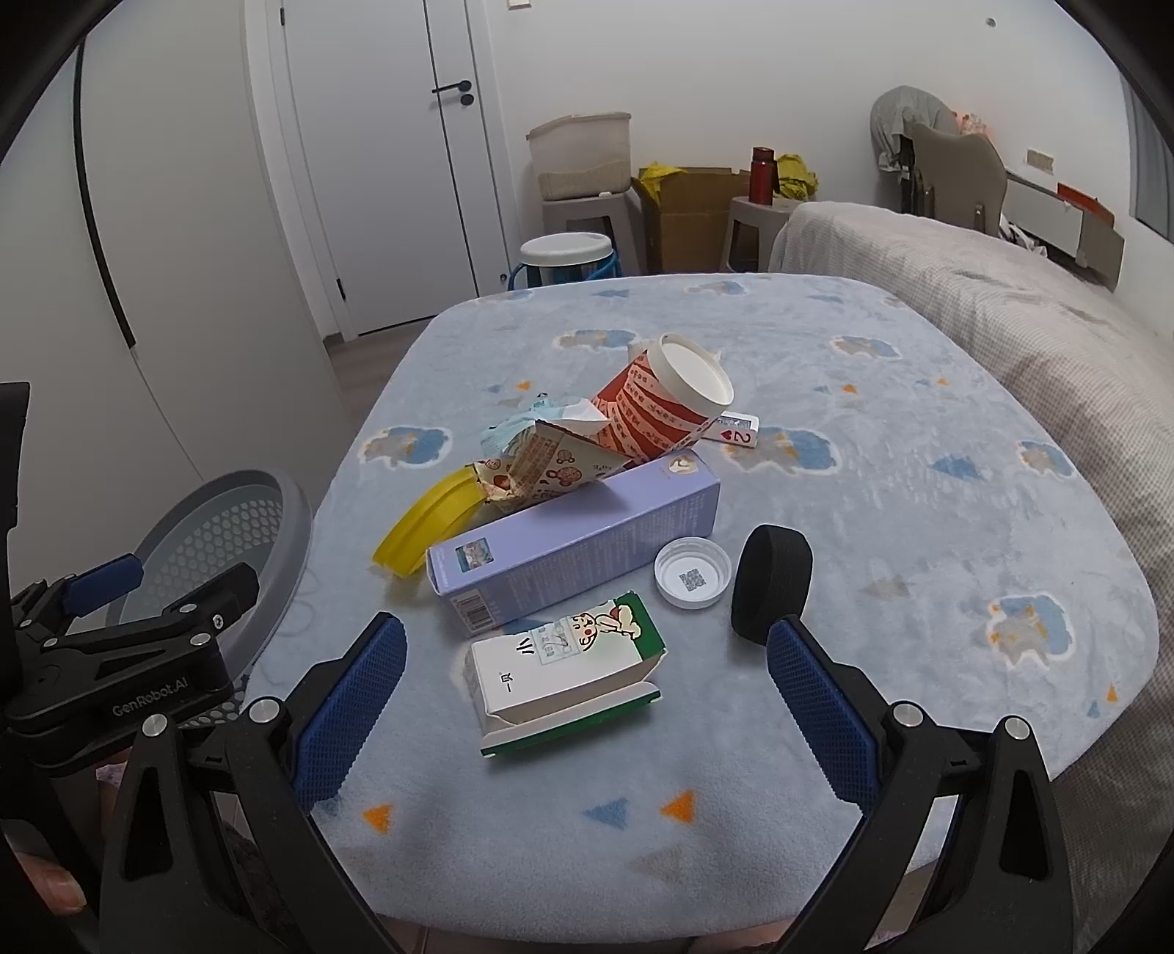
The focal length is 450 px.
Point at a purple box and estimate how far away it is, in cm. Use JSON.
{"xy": [519, 564], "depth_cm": 20.1}
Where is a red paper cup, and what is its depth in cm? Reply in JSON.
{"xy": [662, 402], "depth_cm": 22.4}
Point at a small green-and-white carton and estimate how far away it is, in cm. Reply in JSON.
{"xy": [552, 680], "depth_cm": 17.3}
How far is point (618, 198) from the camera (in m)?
1.255
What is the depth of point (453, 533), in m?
0.218
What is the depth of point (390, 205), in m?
1.455
